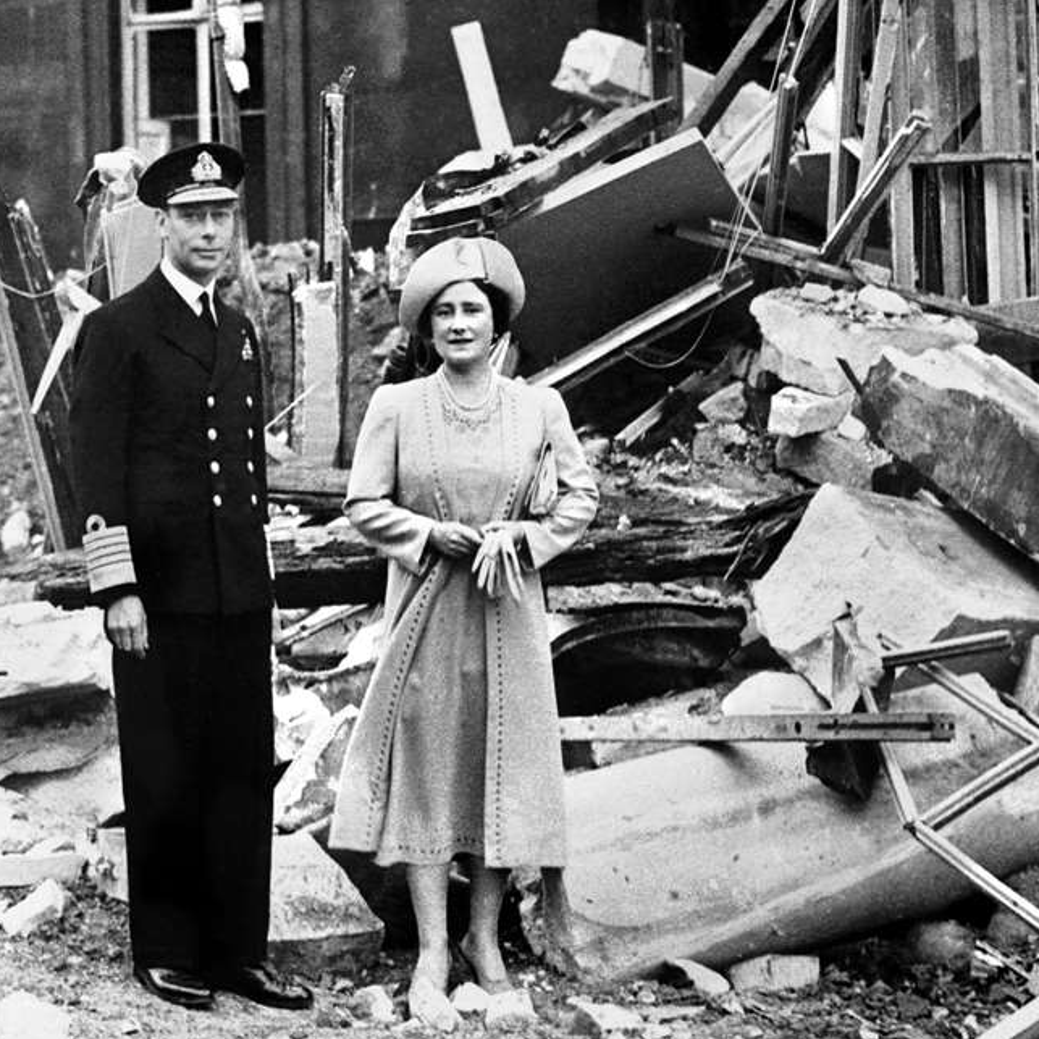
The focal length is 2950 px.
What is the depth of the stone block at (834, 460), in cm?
918.4
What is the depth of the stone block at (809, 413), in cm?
952.3
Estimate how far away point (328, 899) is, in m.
7.156
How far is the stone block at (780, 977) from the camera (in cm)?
709.0
